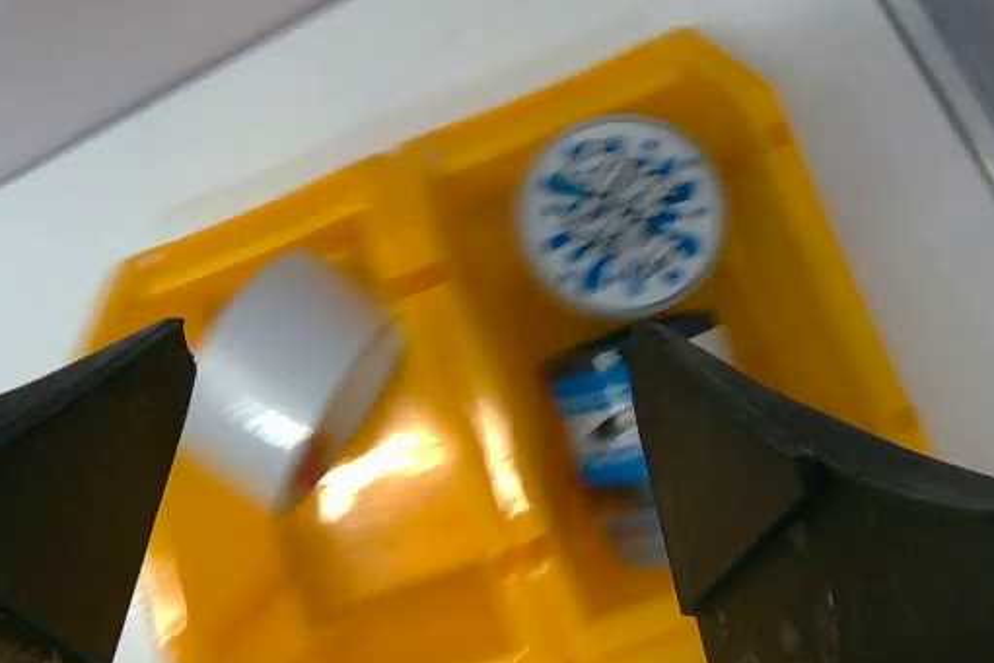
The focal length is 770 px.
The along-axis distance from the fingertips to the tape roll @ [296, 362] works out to 0.045 metres.
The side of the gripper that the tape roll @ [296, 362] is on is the left.
